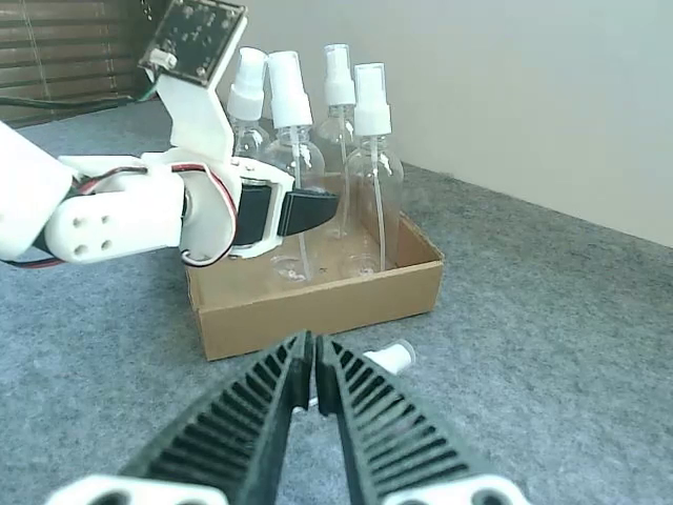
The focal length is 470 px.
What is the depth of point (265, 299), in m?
0.262
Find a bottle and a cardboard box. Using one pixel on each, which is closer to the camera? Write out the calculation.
Bottle: at (374, 170), depth ~ 30.3 cm
Cardboard box: at (246, 307), depth ~ 25.9 cm
Depths: 25.9 < 30.3
Closer: cardboard box
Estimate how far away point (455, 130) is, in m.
0.484
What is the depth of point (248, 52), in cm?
29.3
